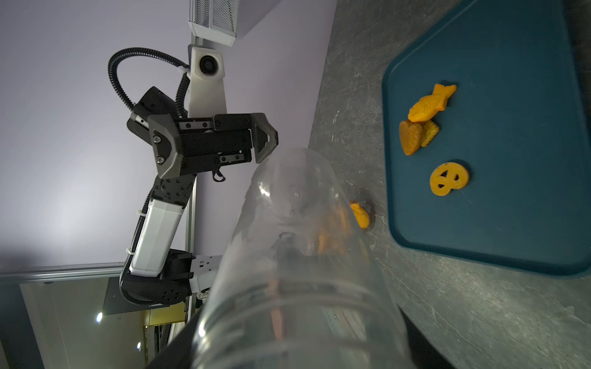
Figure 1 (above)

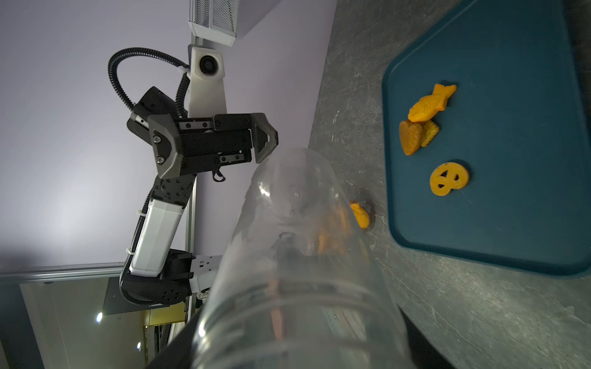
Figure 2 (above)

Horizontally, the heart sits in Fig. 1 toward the right.
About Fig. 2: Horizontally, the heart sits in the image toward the right.
